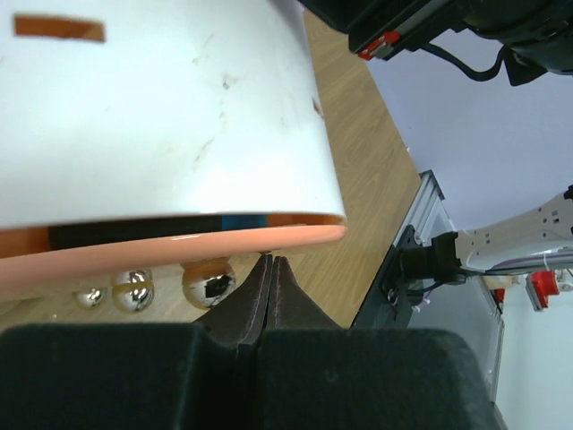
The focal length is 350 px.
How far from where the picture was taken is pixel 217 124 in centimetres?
11.8

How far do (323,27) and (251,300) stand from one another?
27.63 inches

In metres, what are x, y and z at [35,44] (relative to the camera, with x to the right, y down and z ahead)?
(-0.069, -0.047, 0.094)

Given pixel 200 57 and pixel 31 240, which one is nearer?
pixel 31 240

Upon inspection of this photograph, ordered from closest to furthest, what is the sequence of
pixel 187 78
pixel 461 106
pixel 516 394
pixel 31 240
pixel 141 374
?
pixel 141 374
pixel 31 240
pixel 187 78
pixel 461 106
pixel 516 394

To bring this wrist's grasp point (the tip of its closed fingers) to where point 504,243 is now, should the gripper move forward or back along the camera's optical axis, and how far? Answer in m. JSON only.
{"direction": "forward", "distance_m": 0.352}

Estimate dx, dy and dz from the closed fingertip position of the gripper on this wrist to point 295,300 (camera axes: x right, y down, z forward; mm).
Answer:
(8, 3, -54)

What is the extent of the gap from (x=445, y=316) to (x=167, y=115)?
0.843 metres

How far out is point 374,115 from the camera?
75.3cm

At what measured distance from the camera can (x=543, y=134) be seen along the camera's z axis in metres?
0.718

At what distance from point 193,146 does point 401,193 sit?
28.31 inches

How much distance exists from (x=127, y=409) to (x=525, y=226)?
0.552m

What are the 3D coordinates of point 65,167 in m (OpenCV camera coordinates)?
(-0.058, -0.013, 0.090)

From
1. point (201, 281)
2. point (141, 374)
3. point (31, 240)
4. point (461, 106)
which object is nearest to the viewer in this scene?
point (141, 374)

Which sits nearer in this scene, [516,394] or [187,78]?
[187,78]

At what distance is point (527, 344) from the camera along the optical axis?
1.236m

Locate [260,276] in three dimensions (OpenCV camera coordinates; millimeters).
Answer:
(-9, 19, 117)

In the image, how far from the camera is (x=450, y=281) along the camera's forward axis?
0.607 m

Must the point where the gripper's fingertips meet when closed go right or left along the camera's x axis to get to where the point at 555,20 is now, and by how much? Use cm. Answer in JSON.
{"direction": "right", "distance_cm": 11.9}

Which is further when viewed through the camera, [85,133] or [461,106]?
[461,106]

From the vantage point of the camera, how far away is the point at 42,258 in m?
0.085

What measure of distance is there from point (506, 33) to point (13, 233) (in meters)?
0.200

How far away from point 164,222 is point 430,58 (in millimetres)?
792

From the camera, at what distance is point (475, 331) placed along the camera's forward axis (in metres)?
0.920

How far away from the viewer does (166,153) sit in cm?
10.4

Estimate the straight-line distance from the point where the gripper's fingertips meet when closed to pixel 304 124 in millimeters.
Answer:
62

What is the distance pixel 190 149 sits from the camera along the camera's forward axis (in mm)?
109
